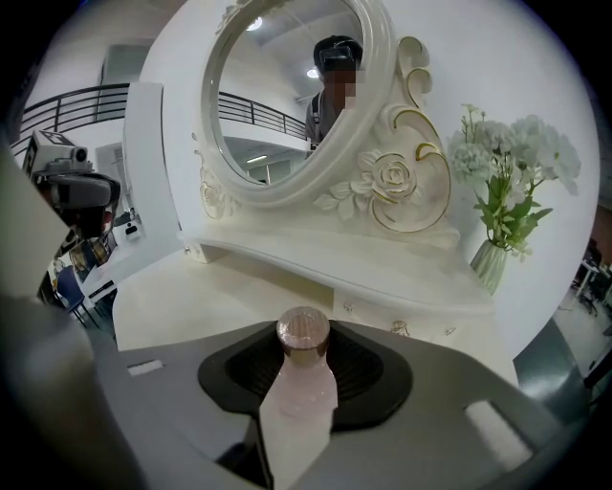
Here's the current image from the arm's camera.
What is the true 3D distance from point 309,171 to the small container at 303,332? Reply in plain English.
It's about 9.1 in.
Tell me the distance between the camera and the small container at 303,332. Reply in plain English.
3.1 in from the camera.
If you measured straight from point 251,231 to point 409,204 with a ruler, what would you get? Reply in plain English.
I get 12.8 in.
